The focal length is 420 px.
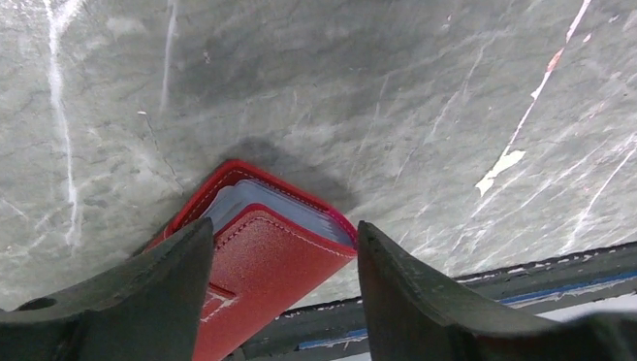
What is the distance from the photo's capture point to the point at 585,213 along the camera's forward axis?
268 millimetres

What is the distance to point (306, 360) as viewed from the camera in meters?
0.37

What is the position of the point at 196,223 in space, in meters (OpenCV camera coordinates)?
(-0.040, 0.014, 0.134)

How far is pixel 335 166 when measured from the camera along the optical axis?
0.18m

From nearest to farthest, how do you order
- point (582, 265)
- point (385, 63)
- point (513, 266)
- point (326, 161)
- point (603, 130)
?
point (385, 63), point (326, 161), point (603, 130), point (513, 266), point (582, 265)

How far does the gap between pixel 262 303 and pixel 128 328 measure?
10.7cm

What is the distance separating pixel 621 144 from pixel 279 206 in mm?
179

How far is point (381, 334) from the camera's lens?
0.342 ft

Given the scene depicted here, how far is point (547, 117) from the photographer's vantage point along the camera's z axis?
0.18 m

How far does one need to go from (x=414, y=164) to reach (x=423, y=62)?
0.183ft

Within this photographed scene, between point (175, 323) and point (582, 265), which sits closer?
point (175, 323)

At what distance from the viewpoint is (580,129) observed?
0.20 metres

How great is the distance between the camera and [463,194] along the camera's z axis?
8.58 inches

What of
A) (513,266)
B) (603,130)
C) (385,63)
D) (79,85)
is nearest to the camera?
(79,85)

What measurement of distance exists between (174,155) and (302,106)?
5.0 centimetres

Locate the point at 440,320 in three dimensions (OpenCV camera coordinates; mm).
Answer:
(19, 22, 66)

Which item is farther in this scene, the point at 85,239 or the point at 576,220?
the point at 576,220

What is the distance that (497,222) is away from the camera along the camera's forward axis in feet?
0.83

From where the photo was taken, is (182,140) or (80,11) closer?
(80,11)

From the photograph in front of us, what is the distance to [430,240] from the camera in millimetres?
249

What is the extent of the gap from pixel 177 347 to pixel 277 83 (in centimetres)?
8.4

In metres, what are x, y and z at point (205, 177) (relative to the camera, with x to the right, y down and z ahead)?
(-0.045, -0.001, 0.163)

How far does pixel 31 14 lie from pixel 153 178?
7.0cm
